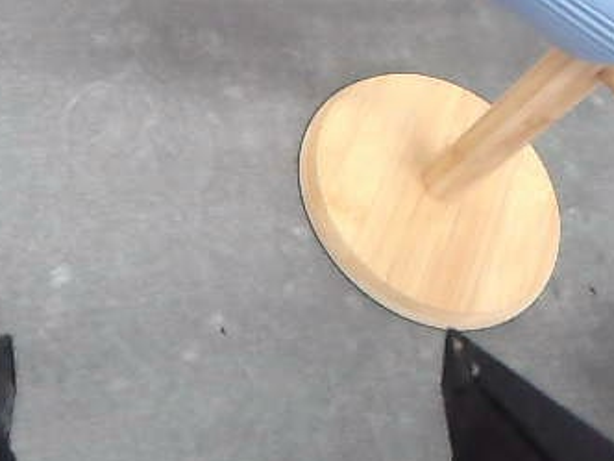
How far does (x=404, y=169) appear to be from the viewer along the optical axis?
1.536 feet

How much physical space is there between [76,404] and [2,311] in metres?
0.053

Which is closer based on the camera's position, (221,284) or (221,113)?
(221,284)

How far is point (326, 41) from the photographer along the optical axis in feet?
1.661

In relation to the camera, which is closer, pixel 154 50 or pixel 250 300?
pixel 250 300

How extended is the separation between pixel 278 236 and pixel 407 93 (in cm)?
12.6

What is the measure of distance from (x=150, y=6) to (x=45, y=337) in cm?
20.5

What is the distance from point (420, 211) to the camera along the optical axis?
459 millimetres

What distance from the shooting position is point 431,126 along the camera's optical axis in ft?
1.604

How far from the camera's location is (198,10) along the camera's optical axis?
18.96 inches

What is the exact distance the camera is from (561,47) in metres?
0.286

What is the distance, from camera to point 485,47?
21.83 inches

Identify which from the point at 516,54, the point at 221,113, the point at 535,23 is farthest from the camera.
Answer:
the point at 516,54

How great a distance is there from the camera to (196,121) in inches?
17.64

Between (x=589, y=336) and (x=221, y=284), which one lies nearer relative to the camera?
(x=221, y=284)

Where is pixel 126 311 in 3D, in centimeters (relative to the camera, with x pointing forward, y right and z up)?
(38.9, -8.4, -3.8)

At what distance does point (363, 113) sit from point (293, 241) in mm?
90

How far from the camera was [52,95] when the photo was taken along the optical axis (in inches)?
16.62

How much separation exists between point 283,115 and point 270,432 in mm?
176

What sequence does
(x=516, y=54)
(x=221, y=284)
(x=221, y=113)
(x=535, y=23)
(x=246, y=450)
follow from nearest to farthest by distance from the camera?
(x=535, y=23)
(x=246, y=450)
(x=221, y=284)
(x=221, y=113)
(x=516, y=54)

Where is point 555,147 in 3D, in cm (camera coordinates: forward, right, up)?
(53.6, 15.4, 5.2)

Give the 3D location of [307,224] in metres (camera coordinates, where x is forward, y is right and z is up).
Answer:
(0.447, 0.000, 0.003)

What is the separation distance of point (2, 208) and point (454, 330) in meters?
0.234
